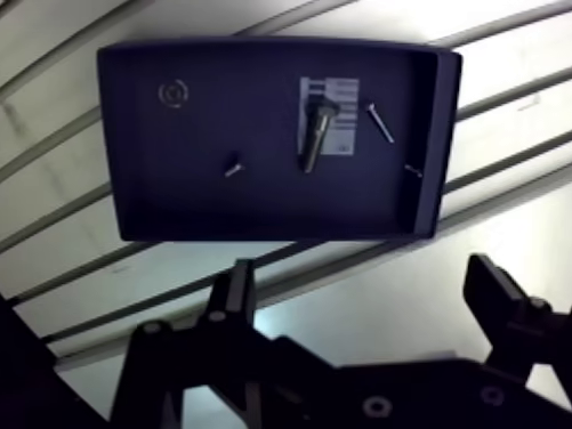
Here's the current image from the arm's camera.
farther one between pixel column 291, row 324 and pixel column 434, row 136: Pixel column 291, row 324
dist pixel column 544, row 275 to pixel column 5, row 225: 45.3 cm
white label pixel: column 343, row 113
